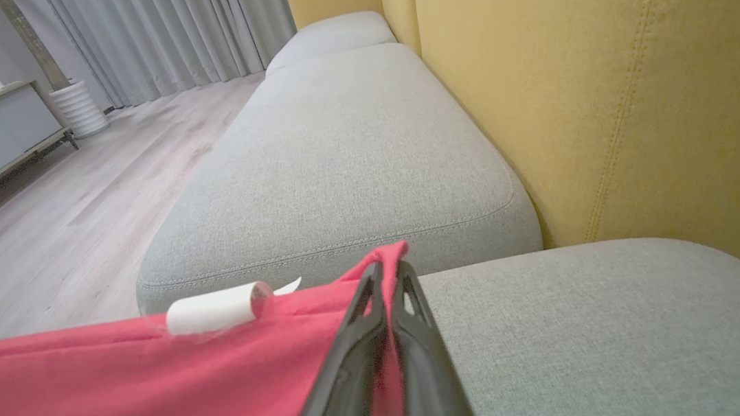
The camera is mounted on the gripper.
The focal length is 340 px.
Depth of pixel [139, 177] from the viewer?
173.2cm
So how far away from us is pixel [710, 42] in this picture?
25.9cm
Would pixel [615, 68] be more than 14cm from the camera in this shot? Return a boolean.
true
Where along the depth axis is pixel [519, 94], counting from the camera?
46.8cm
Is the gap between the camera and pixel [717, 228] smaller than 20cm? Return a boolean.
false
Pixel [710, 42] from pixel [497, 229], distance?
24.5cm
